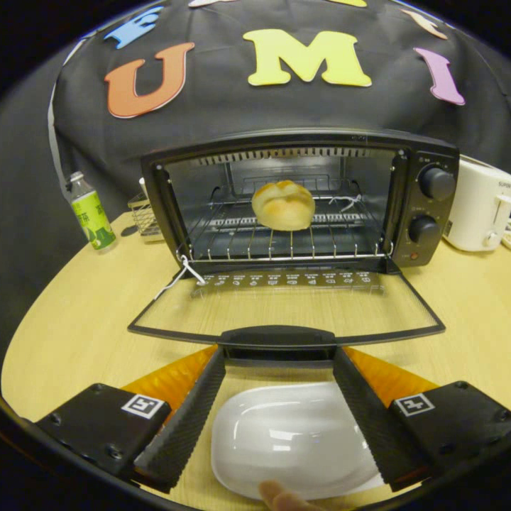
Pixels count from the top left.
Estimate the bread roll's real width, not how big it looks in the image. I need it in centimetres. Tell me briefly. 6.2 centimetres or so.
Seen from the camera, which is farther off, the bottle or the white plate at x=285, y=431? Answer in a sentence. The bottle, it's more distant.
